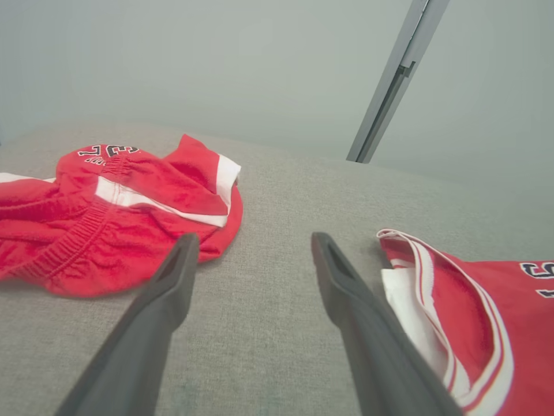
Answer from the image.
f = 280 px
lens-to-surface at (486, 150) distance:
76.4 cm
the surface at (336, 22) depth from viewpoint:
58.4 cm
dist the surface at (486, 150) to the surface at (210, 255):
83.8 cm
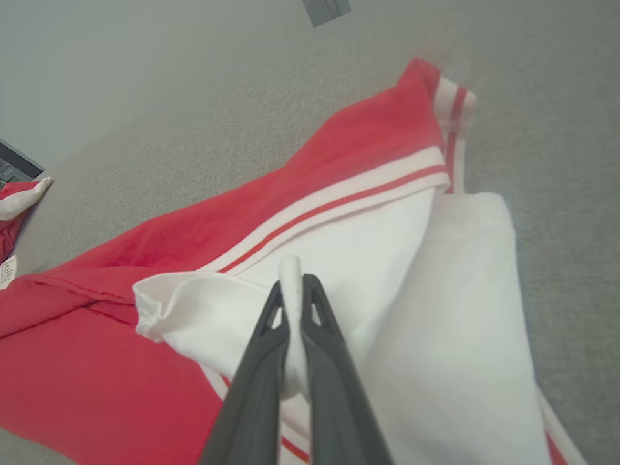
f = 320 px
lens-to-surface at (395, 410) distance:
10.0 cm
the surface at (116, 360) depth from viewpoint:
16.4 cm
dist the surface at (549, 410) to the surface at (116, 360):
19.2 cm
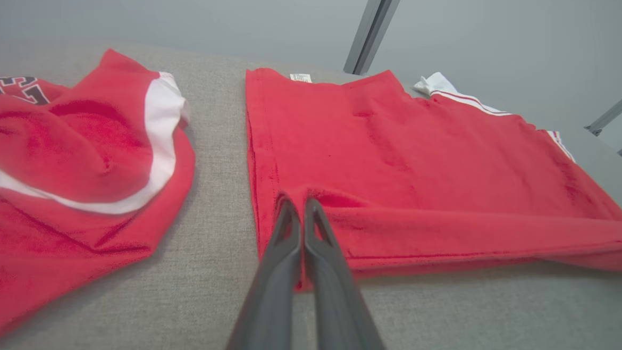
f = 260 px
lens-to-surface at (477, 305) distance:
16.7 cm
the surface at (311, 30) depth from viewpoint:
57.0 cm
dist the surface at (311, 30) to the surface at (17, 195):
57.6 cm
